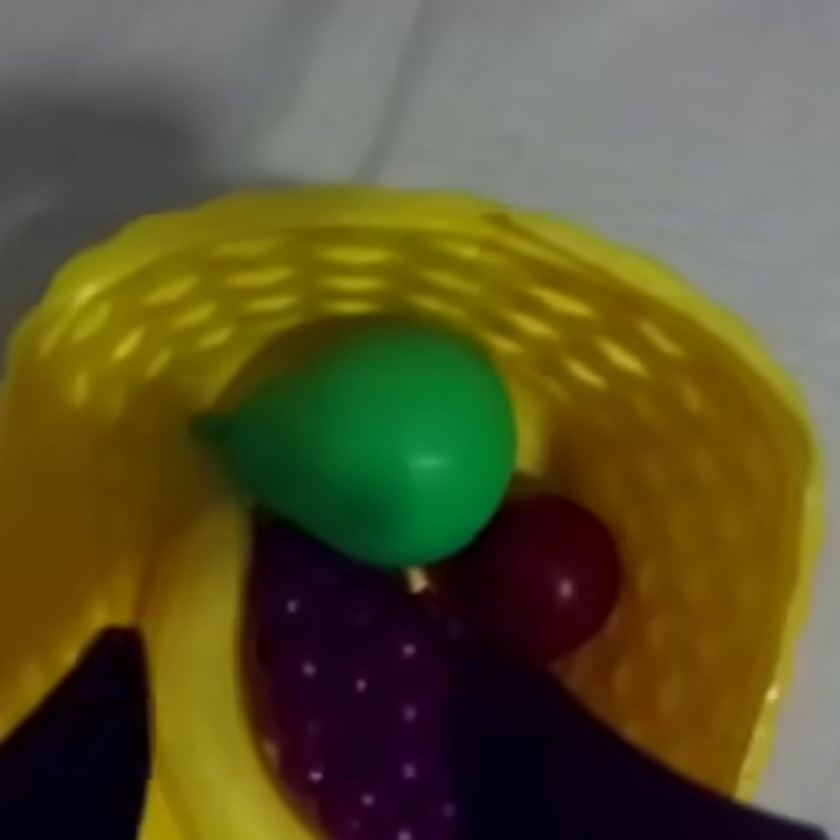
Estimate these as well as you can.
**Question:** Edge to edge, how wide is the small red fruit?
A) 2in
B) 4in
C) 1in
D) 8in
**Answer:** A)

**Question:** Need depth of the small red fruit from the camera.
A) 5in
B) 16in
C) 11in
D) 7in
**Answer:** C)

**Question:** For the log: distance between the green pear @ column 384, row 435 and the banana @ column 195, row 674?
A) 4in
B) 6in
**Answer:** A)

